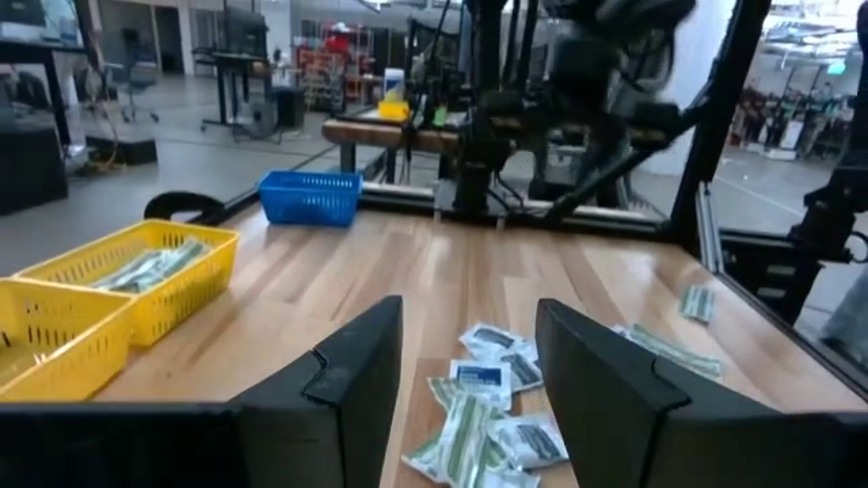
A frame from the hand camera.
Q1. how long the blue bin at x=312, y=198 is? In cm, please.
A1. 14.1 cm

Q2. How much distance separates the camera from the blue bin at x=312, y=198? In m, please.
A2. 0.662 m

